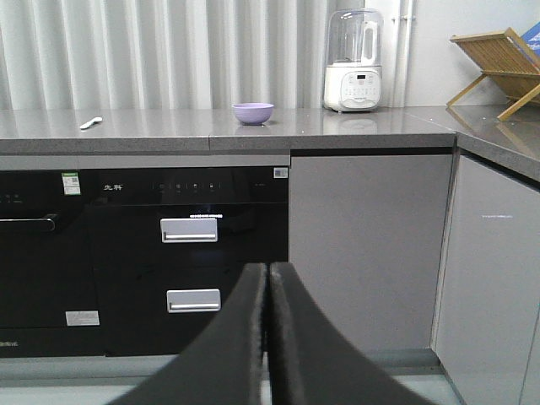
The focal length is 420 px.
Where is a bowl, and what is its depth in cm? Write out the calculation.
Location: (253, 113)
Endpoints: (234, 114), (272, 114)
Size in pixels = 272 - 234 = 38 px
True size ≈ 11.5 cm
Depth = focal length · true size / size in pixels = 420 · 11.5 / 38 = 127.1 cm
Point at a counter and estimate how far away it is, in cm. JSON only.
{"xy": [337, 139], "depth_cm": 114.4}
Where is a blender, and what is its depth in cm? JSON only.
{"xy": [354, 61], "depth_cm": 156.3}
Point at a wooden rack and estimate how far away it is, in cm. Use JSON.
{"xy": [498, 61], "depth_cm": 144.7}
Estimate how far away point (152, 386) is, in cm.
6.2
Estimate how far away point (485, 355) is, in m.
1.040
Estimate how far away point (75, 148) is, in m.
1.133
